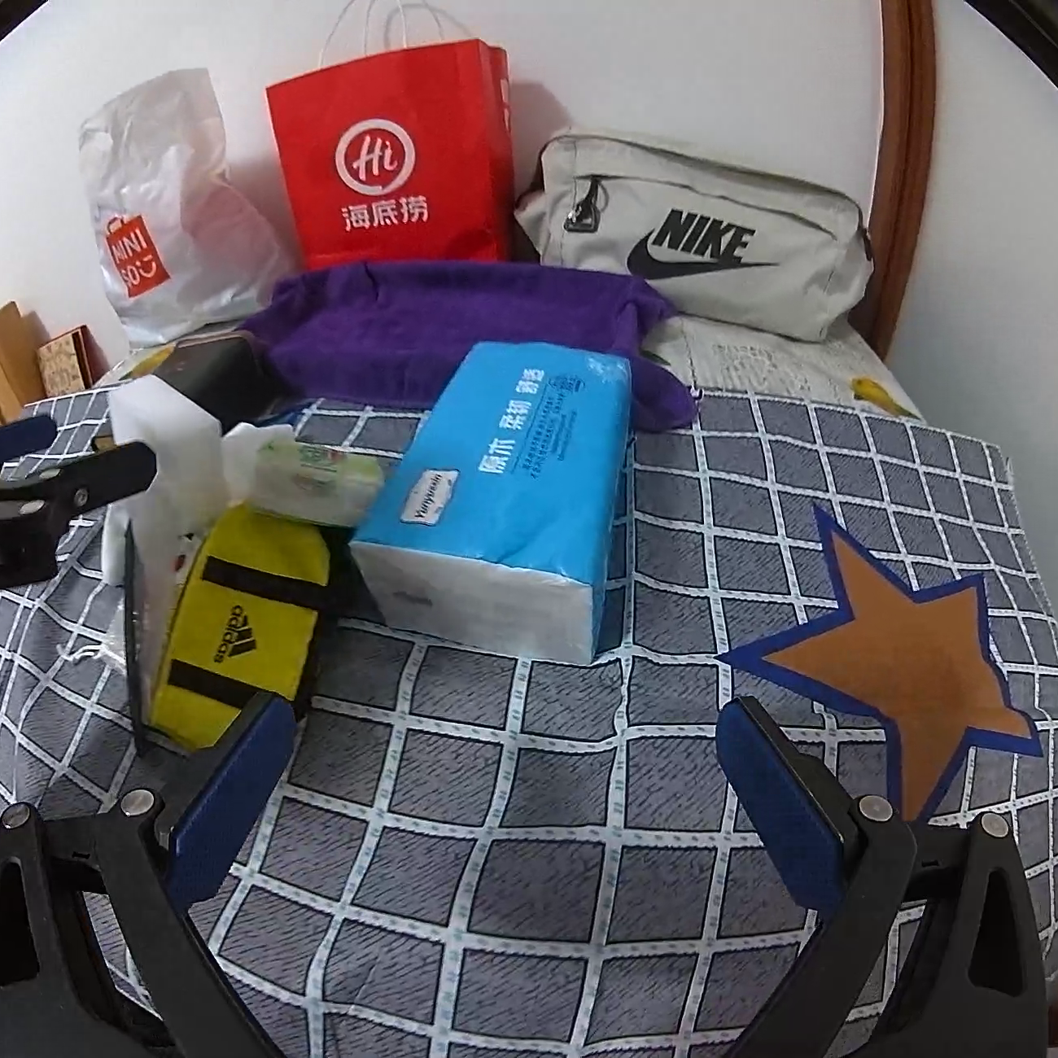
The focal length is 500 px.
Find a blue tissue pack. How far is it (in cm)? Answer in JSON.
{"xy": [483, 545], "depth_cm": 16.4}
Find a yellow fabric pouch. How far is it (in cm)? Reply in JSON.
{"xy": [251, 615], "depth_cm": 18.5}
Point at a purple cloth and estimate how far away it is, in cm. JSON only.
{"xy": [387, 336], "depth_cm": 38.9}
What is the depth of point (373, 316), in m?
0.417
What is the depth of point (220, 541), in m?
0.191
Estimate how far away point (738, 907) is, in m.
0.123
